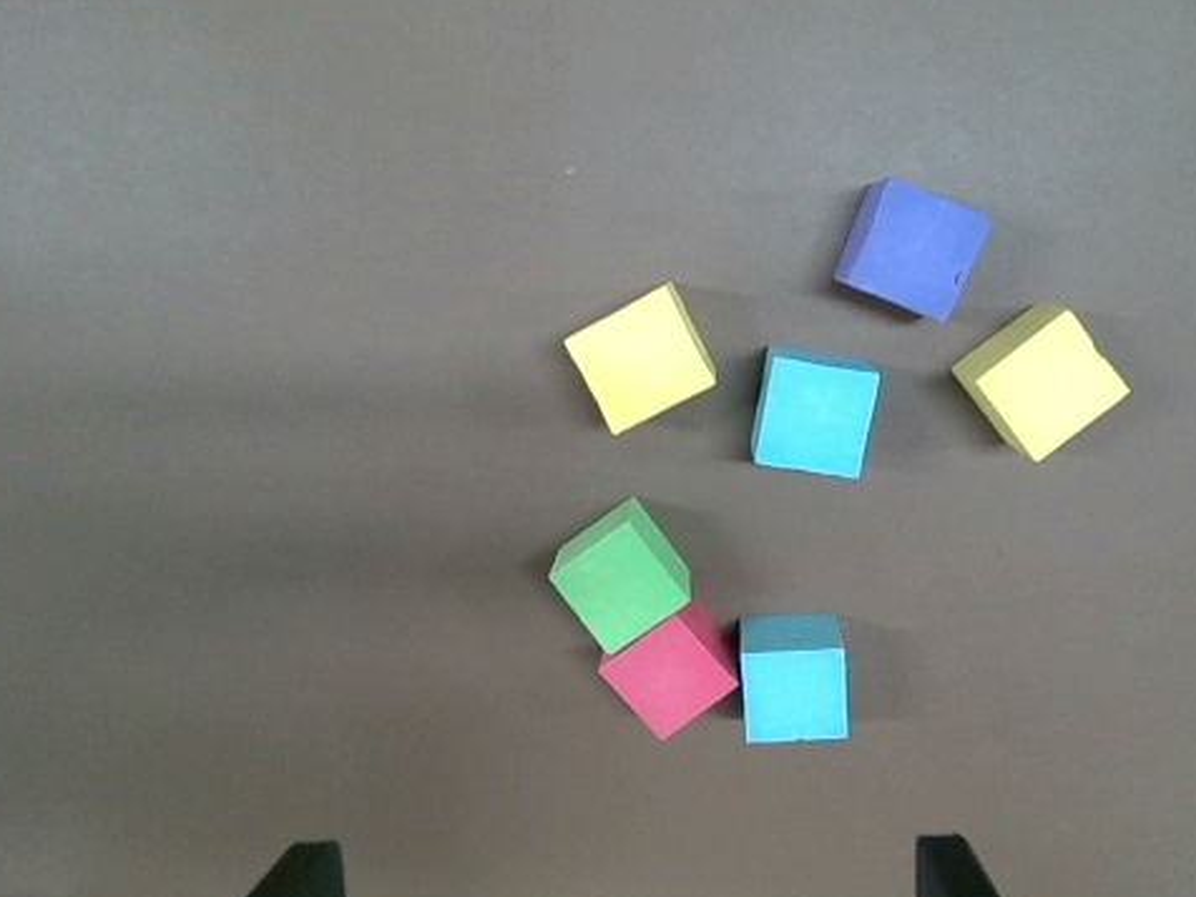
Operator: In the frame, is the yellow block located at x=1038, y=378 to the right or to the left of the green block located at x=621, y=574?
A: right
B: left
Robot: A
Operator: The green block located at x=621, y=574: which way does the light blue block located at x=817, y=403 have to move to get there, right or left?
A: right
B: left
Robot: B
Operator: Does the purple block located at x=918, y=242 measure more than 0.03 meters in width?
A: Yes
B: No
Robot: A
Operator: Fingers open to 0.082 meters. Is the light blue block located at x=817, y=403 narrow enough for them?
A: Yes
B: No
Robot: A
